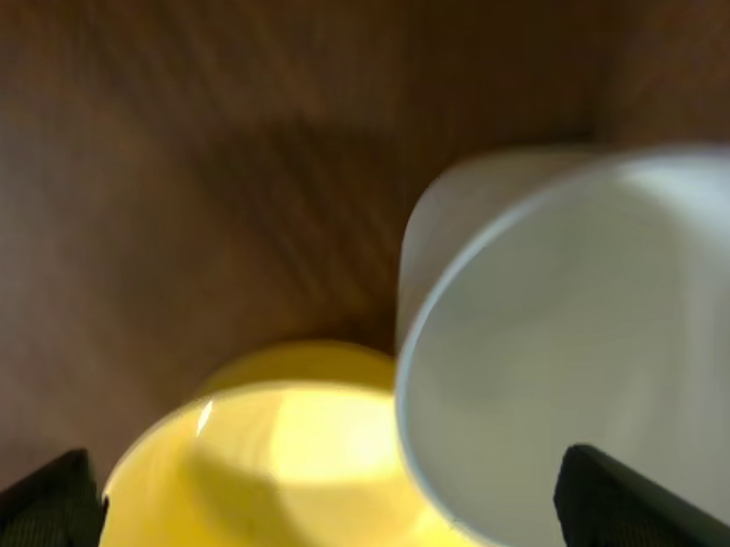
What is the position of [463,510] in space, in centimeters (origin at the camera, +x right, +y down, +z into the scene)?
(1.8, 4.4, 10.1)

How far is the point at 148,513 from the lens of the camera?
170 mm

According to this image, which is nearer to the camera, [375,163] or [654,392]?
[654,392]

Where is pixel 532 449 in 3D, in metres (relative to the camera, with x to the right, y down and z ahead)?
(0.036, 0.038, 0.120)

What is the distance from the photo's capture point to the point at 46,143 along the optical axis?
6.27 inches

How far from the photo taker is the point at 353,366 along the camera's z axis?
147 mm

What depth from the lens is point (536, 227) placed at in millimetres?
163

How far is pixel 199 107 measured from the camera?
0.158m

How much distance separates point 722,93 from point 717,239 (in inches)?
3.21

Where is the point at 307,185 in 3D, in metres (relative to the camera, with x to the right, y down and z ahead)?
(-0.018, -0.026, 0.166)

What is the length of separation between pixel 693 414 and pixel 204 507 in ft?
0.517

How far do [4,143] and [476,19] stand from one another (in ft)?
0.466

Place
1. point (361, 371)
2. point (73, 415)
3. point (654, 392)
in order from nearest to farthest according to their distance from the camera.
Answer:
point (654, 392), point (361, 371), point (73, 415)

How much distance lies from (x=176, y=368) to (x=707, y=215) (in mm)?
156

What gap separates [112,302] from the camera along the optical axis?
17.5 cm

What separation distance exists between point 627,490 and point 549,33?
0.124 m

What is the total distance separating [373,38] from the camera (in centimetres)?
15.3

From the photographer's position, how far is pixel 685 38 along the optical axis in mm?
156

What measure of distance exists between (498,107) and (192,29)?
0.089 meters

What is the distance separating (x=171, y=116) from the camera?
15.8cm

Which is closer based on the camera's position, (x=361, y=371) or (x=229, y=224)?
(x=361, y=371)

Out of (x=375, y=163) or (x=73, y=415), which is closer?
(x=375, y=163)

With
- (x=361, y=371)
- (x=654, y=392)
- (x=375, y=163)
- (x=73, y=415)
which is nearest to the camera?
(x=654, y=392)
